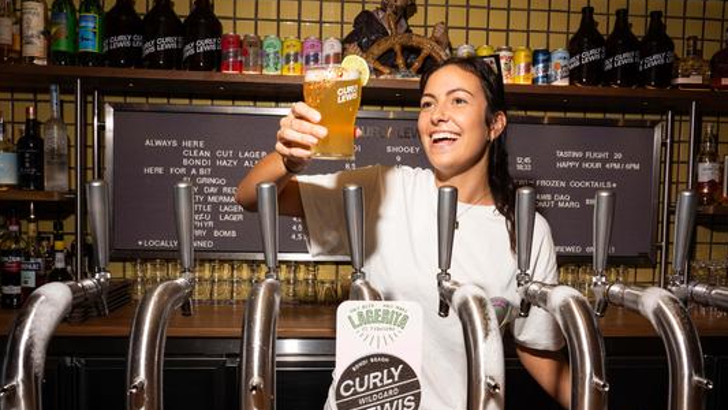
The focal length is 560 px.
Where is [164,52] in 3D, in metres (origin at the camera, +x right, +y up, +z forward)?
(-0.73, 0.56, 2.03)

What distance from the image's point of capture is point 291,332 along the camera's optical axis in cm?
183

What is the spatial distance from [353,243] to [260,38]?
177 centimetres

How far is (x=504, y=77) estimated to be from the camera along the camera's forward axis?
2116 millimetres

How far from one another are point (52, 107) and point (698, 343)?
2229 mm

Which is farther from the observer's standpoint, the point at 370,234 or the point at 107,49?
the point at 107,49

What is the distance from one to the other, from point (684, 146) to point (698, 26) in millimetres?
530

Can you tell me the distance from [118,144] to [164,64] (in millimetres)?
420

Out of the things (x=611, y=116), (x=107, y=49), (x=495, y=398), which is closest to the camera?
(x=495, y=398)

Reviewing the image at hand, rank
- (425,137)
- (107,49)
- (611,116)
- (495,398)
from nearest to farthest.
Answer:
(495,398), (425,137), (107,49), (611,116)

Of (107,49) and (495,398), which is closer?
(495,398)

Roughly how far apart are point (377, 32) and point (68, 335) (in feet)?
4.99

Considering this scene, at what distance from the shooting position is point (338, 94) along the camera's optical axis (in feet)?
3.08

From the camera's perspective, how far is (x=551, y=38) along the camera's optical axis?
7.81 feet

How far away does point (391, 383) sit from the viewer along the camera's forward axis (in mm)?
550

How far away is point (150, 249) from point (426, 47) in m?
1.36

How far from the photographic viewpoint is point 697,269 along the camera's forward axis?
2274mm

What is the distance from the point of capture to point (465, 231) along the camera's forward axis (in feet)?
4.06

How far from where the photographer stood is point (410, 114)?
89.6 inches

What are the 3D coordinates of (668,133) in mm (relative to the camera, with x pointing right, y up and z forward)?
(1283, 302, 2323)

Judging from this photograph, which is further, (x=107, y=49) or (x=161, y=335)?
(x=107, y=49)

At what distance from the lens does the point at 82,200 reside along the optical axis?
212cm

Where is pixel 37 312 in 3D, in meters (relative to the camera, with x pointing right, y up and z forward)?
(-0.26, -0.09, 0.45)
